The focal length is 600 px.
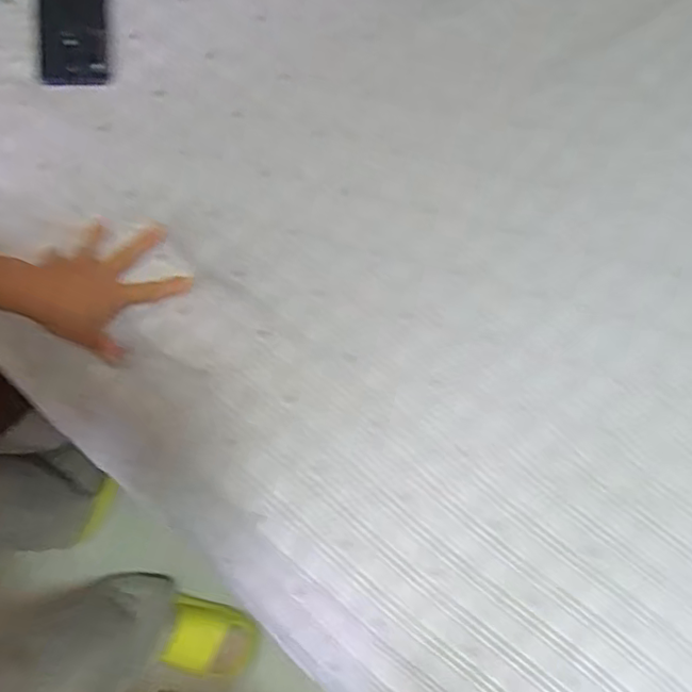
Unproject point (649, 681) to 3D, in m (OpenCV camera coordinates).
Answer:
(0.260, 0.287, 0.466)

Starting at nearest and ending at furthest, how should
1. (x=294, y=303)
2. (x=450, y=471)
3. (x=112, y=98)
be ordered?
(x=450, y=471)
(x=294, y=303)
(x=112, y=98)

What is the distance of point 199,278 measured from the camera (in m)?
0.65

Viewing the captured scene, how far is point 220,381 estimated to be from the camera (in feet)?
1.98

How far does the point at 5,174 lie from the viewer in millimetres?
674

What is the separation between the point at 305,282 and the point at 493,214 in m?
0.20

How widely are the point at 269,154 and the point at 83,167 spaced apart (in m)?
0.19

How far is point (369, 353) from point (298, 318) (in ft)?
0.26

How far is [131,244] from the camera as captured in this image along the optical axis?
656 mm

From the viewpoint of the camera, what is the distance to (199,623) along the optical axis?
3.322 ft

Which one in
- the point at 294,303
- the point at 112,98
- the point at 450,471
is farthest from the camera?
the point at 112,98

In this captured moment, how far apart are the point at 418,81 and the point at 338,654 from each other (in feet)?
1.94

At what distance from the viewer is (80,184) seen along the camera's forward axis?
673mm

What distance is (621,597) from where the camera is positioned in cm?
49.0

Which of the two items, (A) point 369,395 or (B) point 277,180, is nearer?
(A) point 369,395

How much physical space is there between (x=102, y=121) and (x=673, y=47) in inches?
24.15

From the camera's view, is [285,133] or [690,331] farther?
[285,133]

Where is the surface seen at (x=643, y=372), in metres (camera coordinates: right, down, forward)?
(0.286, 0.025, 0.545)

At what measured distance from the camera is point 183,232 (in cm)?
65.8

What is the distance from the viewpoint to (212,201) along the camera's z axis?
656 millimetres

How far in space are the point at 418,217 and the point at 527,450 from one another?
0.831 ft

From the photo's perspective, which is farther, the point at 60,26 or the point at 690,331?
the point at 60,26

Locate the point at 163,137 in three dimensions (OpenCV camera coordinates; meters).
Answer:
(-0.184, -0.214, 0.681)
